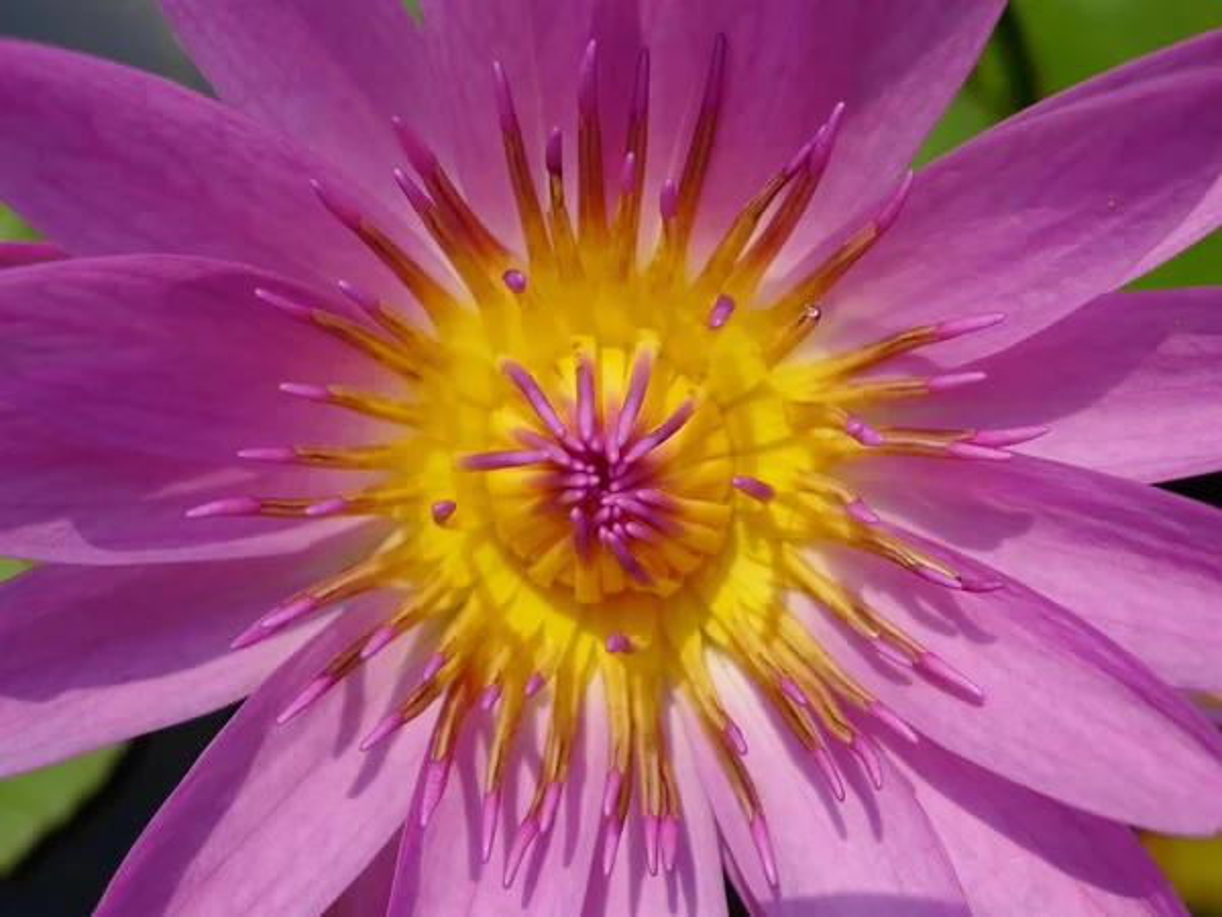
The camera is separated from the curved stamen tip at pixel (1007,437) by 0.112 metres.
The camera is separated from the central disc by 0.118 metres.
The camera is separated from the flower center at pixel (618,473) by 0.117 metres.
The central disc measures 0.019 metres across.
